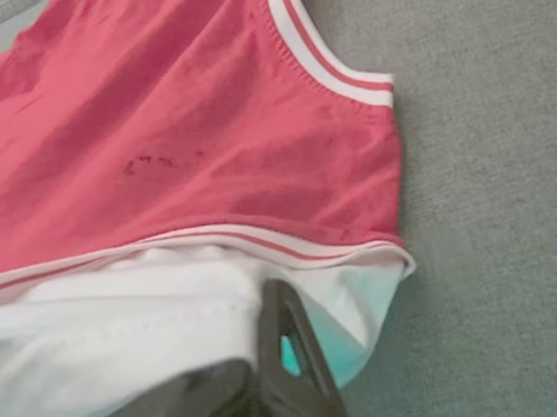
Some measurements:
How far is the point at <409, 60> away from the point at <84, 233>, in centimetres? My estimate is 14.9 centimetres.
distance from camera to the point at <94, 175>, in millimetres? The point at <94, 175> sits about 248 millimetres away.
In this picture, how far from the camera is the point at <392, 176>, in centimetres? Roughly 21.7 centimetres.
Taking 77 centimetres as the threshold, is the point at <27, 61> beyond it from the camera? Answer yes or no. no
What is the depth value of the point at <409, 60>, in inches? The point at <409, 60> sits about 9.9 inches away.
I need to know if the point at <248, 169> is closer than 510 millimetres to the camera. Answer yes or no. yes
